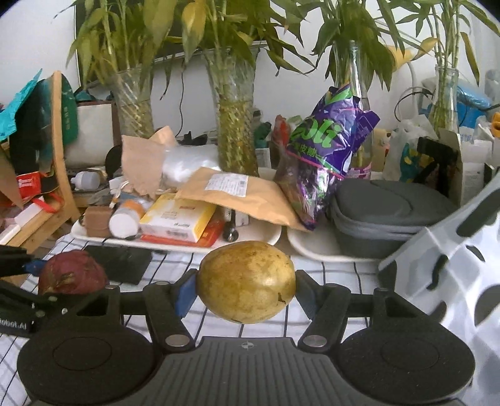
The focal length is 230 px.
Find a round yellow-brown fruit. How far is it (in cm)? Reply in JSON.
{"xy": [247, 281], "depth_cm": 11.2}
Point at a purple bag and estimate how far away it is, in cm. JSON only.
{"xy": [325, 156], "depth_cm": 31.4}
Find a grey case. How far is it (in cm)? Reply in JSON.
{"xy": [384, 212], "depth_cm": 25.8}
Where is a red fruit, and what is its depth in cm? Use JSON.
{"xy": [72, 272], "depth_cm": 14.8}
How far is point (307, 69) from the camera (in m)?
0.737
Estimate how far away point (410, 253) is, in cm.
22.2
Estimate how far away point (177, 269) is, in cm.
31.5
